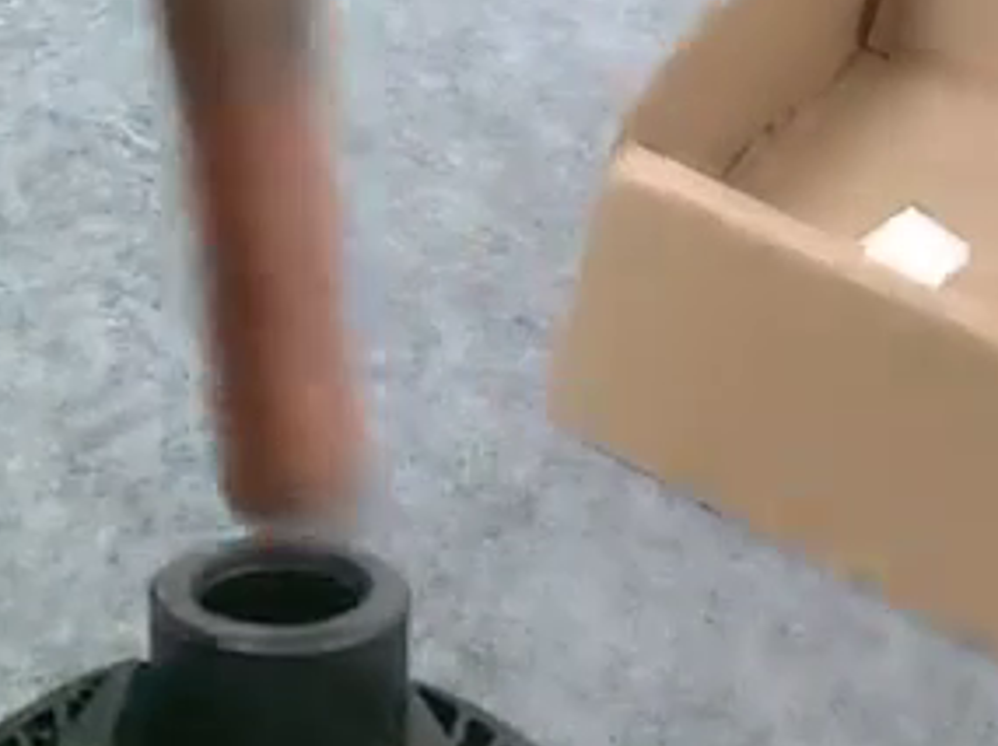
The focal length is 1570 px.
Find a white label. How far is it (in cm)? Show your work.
Position in the image: (926, 239)
Edges: (883, 224), (950, 274)
Apparent span = √((950 - 883)² + (274 - 224)²) = 84 px
Actual span ≈ 2.0 cm
Distance from the camera = focal length × actual span / apparent span = 1570 × 2.0 / 84 = 37.4 cm
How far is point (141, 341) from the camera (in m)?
0.335
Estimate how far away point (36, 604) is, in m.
0.288
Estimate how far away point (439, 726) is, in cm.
12.8
